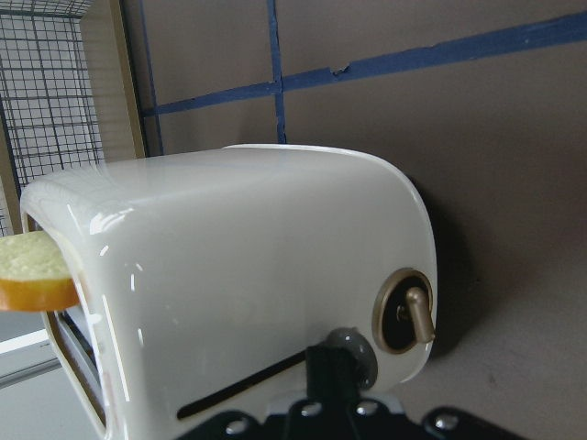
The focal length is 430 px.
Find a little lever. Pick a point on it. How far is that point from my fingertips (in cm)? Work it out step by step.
Where the fingertips would meet: pixel (326, 373), depth ~ 16.0 cm
Little lever: pixel (350, 352), depth ~ 15.4 cm
Ahead = object depth - fingertip depth = 15.4 - 16.0 = -0.6 cm
Right of the fingertips ~ 0.8 cm
Down from the fingertips ~ -1.0 cm
Straight-line distance = sqrt(ahead**2 + right**2 + down**2) = sqrt((-0.6)**2 + 0.8**2 + (-1.0)**2) = 1.4 cm
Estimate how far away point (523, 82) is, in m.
0.175
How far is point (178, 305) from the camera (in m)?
0.139
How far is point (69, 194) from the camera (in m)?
0.185
